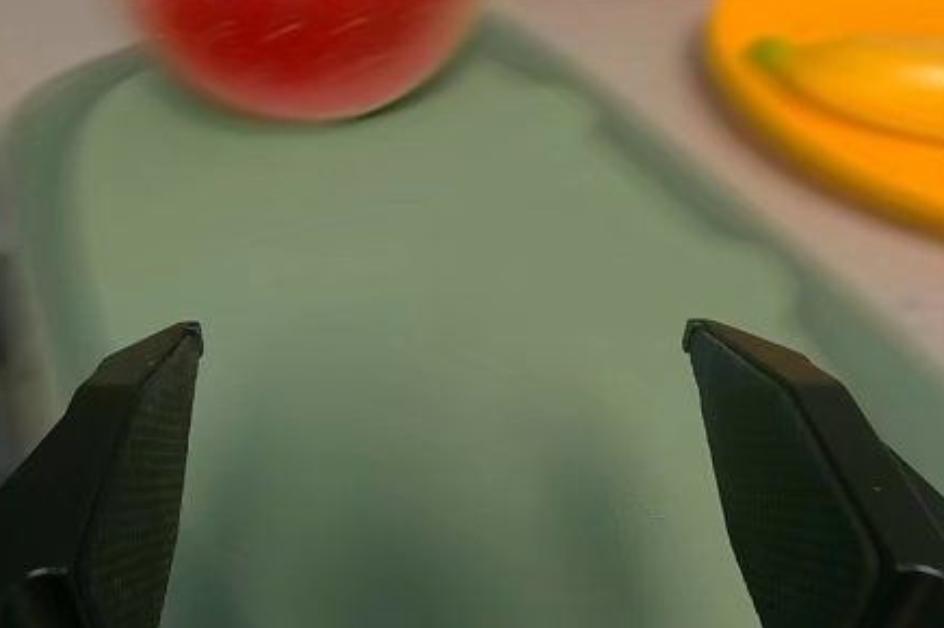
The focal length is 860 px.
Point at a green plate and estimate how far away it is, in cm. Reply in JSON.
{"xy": [453, 505], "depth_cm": 19.9}
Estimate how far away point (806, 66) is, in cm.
28.8
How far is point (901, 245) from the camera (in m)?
0.255
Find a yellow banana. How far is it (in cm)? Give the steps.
Location: (910, 85)
Edges: (911, 135), (920, 39)
Span in pixels = sqrt((920 - 911)^2 + (135 - 39)^2) = 96 px
Real span ≈ 3.1 cm
Distance = focal length * real span / span in pixels = 860 * 3.1 / 96 = 27.8 cm
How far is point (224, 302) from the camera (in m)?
0.244
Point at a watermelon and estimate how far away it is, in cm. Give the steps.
Location: (308, 24)
Edges: (153, 47), (478, 6)
Span in pixels = sqrt((478 - 153)^2 + (47 - 6)^2) = 328 px
Real span ≈ 11.1 cm
Distance = focal length * real span / span in pixels = 860 * 11.1 / 328 = 29.1 cm
